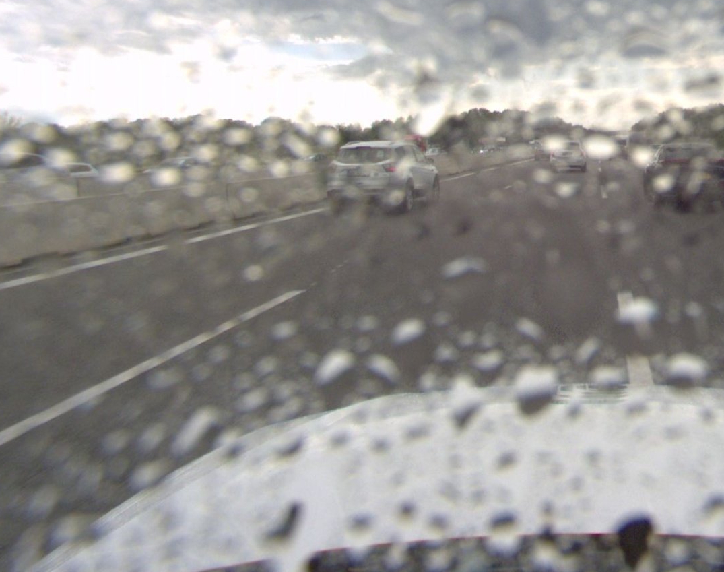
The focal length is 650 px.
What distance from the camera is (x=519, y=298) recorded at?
6.55m

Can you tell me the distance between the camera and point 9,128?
80.8 metres

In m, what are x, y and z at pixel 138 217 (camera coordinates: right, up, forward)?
(-3.73, 1.30, 13.31)

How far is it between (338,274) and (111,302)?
7.41 ft

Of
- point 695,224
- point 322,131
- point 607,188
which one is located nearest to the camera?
point 695,224

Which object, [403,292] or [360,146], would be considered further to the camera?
[360,146]

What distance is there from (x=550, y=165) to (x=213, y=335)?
28.7 m

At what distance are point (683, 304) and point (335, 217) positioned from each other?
35.2 ft

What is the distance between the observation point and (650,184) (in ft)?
38.9

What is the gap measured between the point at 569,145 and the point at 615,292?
27.2 metres

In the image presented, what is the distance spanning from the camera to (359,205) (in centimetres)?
1347

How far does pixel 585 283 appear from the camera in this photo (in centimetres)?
695

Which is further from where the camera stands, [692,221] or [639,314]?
[692,221]

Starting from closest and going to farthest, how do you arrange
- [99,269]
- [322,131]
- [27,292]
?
1. [27,292]
2. [99,269]
3. [322,131]

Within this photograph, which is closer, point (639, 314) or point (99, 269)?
point (639, 314)

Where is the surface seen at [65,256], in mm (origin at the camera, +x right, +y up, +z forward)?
(-4120, 567, 11567)

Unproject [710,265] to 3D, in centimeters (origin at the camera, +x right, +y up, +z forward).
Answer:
(424, 11, 743)

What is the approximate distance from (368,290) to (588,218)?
7.02m

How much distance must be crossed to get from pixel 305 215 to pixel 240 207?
9.10ft

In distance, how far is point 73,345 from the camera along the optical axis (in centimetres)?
638

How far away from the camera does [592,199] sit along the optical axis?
1727cm

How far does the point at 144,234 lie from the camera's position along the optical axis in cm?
1327

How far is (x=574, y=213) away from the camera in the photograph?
14.0 meters
